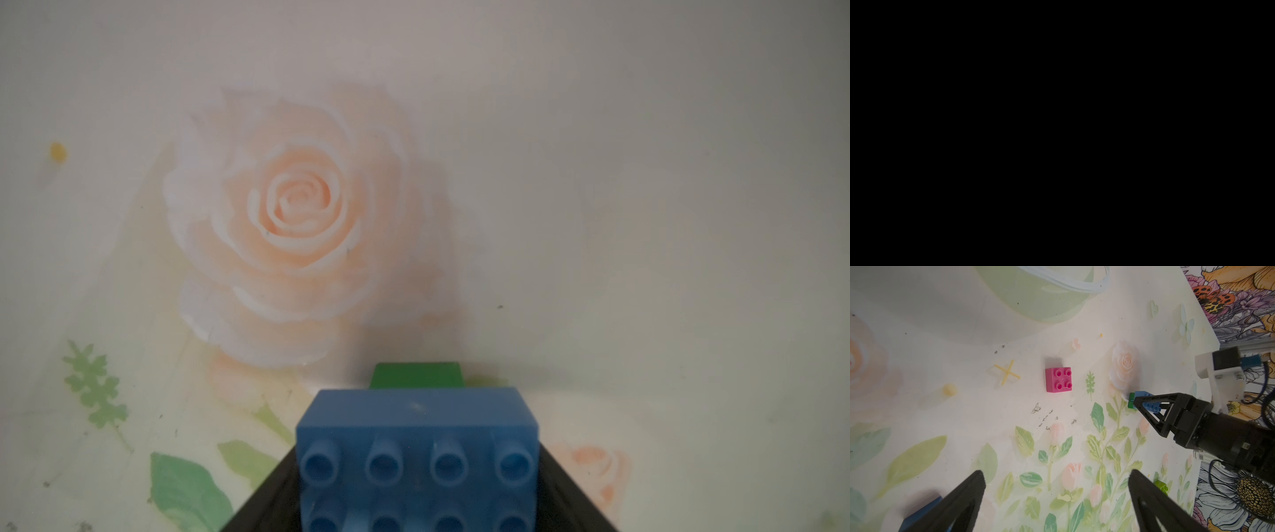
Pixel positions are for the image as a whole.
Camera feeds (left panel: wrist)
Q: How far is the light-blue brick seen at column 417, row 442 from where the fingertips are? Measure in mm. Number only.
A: 25
